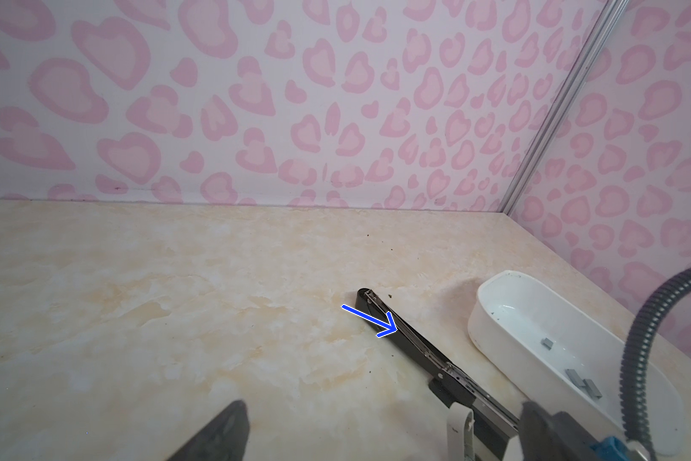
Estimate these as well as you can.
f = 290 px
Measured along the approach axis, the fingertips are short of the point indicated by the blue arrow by 217 mm.
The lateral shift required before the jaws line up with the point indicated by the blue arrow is 21 mm to the right.
